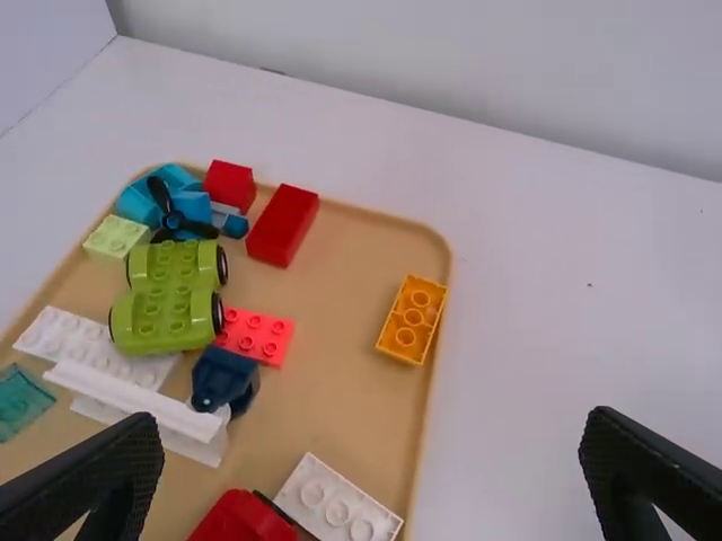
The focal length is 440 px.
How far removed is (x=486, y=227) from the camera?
1.262 ft

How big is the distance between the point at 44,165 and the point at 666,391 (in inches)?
20.68

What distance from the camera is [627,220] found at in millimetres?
411

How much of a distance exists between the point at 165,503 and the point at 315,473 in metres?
0.083

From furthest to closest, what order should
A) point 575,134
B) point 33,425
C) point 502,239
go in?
point 575,134 → point 502,239 → point 33,425

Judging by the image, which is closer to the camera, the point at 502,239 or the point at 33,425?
the point at 33,425

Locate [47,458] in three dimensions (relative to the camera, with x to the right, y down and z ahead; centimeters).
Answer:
(-18.2, 10.3, 24.5)

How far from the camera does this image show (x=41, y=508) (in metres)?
0.062

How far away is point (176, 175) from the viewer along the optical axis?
34.6cm

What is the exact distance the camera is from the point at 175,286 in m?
0.280

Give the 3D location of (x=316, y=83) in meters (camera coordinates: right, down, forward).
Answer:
(-0.060, -0.210, 0.483)

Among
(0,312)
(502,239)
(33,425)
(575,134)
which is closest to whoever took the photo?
(33,425)

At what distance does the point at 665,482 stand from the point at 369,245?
29.6cm

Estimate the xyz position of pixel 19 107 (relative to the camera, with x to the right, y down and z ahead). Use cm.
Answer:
(-31.8, -15.2, 39.5)

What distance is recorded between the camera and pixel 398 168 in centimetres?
41.6

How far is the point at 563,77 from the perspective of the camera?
1.430 feet

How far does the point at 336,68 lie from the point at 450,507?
44.2 centimetres

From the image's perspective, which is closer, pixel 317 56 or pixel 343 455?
pixel 343 455

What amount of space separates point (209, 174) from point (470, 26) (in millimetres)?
285

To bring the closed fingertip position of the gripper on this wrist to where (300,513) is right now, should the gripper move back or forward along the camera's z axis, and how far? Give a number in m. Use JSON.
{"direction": "forward", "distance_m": 0.137}

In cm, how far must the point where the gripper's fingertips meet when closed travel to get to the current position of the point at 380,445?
18.7

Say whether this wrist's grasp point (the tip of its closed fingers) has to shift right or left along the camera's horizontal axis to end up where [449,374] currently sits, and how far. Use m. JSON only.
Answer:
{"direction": "right", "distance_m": 0.054}

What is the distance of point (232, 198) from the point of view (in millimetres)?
343

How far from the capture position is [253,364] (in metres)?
0.257

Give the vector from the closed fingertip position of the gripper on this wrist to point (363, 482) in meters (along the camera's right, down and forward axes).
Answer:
(-0.005, 0.087, 0.161)

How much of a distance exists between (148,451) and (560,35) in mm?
467

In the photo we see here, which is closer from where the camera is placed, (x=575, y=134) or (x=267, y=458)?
(x=267, y=458)
